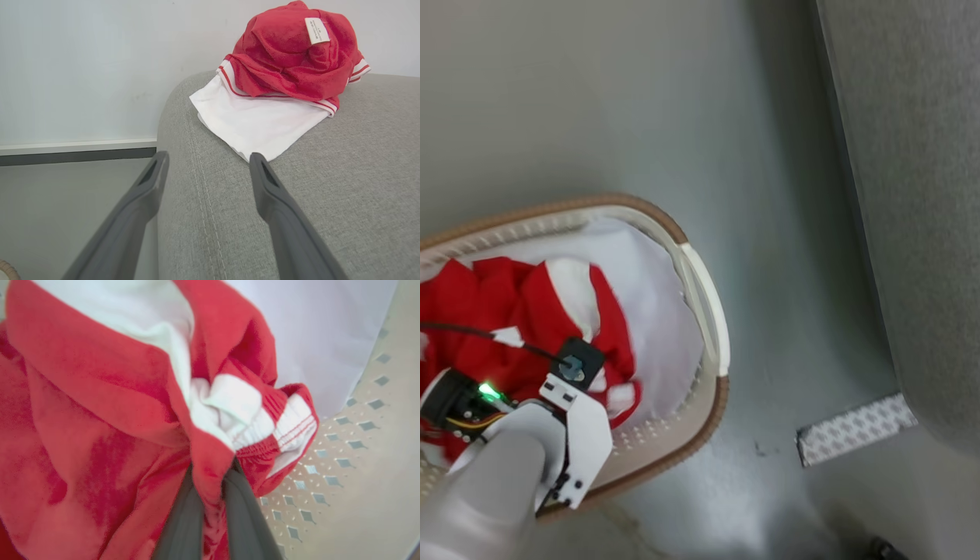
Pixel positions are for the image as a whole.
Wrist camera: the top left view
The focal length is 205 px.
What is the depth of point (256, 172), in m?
0.09
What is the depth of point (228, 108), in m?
0.24
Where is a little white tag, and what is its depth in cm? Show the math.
Position in the image: (317, 30)
Endpoints: (314, 17), (320, 42)
Size in the image = √((320 − 314)² + (42 − 17)²) = 26 px
Real size ≈ 2.6 cm
Depth = focal length × real size / size in the image = 205 × 2.6 / 26 = 20.5 cm
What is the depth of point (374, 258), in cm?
12.3
